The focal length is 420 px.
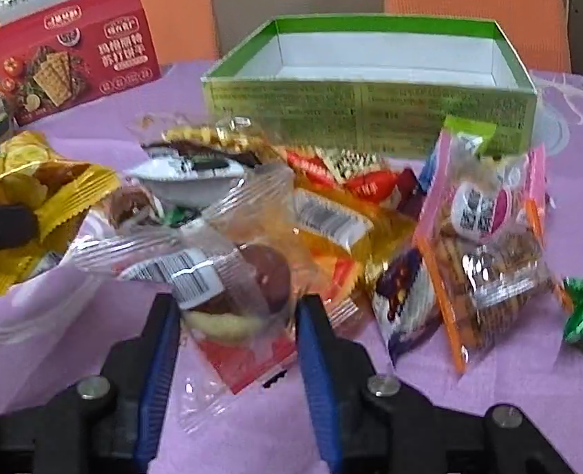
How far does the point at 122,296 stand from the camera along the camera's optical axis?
0.255 m

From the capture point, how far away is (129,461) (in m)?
0.062

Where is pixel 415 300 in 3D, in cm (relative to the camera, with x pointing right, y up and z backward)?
(5.9, -3.0, -19.5)

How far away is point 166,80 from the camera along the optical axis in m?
0.542

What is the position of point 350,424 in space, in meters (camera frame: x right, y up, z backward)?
(0.012, -0.035, -0.073)

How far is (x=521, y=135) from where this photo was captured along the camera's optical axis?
0.944ft

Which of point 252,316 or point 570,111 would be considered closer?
point 252,316

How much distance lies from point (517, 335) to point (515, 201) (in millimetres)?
74

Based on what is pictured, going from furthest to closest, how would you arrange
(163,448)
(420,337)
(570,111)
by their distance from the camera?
(570,111) > (420,337) > (163,448)

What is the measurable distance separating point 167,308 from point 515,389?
174 mm

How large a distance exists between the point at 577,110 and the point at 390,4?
436mm

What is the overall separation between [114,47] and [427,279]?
511 mm

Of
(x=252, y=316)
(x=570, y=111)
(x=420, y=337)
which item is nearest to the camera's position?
(x=252, y=316)

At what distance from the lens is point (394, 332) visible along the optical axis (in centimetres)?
19.4

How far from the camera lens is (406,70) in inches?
18.54

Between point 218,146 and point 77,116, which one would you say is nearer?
point 218,146

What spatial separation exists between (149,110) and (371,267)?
36.9 cm

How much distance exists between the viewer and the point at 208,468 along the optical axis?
0.565ft

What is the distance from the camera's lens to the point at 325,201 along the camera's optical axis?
0.749 feet

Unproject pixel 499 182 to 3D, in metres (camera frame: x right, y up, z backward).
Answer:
(0.124, 0.029, -0.228)

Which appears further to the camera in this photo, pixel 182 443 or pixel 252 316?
pixel 182 443

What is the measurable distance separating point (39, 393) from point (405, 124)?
12.33 inches

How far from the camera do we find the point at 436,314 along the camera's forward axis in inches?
8.05
